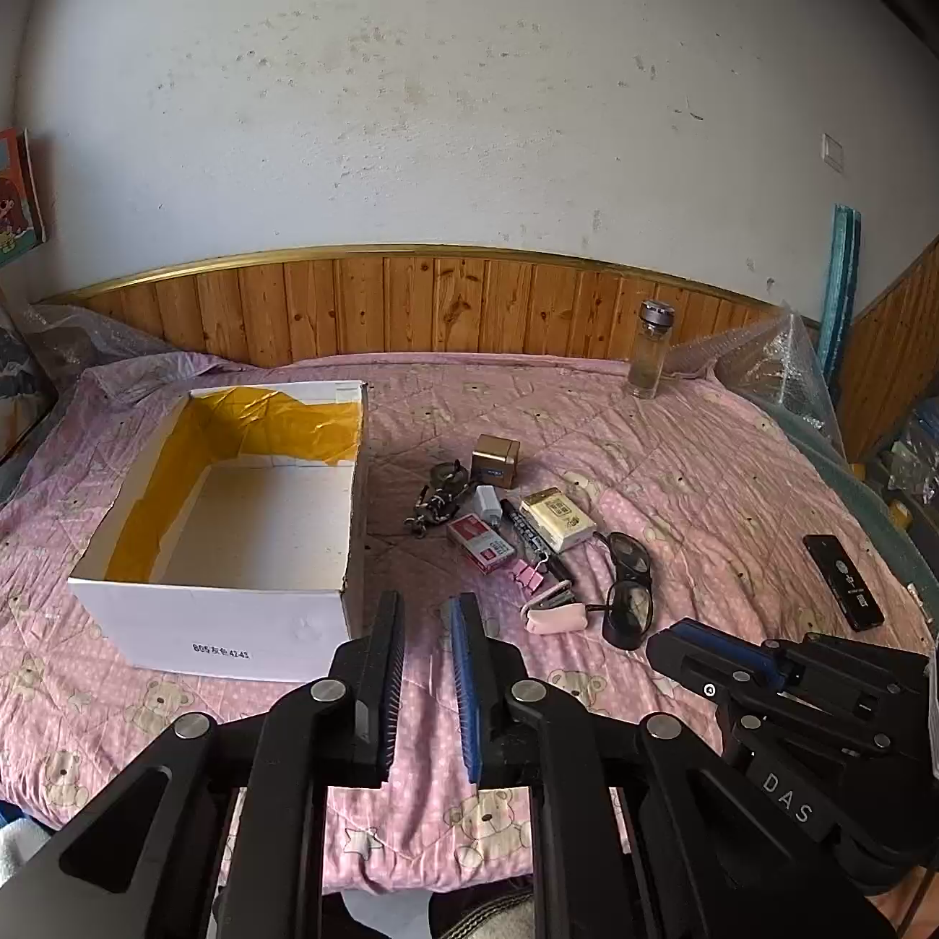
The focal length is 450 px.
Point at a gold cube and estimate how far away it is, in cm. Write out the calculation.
Position in the image: (497, 461)
Opposite edges: (471, 458), (517, 465)
Apparent size = sqrt((517 - 471)**2 + (465 - 458)**2) = 47 px
True size ~ 5.5 cm
Depth = focal length * true size / apparent size = 450 * 5.5 / 47 = 52.7 cm
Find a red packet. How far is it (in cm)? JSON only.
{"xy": [479, 542], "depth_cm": 44.7}
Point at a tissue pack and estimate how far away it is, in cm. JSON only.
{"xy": [560, 517], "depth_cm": 46.4}
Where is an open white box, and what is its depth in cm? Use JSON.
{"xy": [210, 622], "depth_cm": 27.8}
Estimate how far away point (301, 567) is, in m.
0.433
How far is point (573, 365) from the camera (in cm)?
84.0
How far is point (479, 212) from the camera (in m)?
0.674
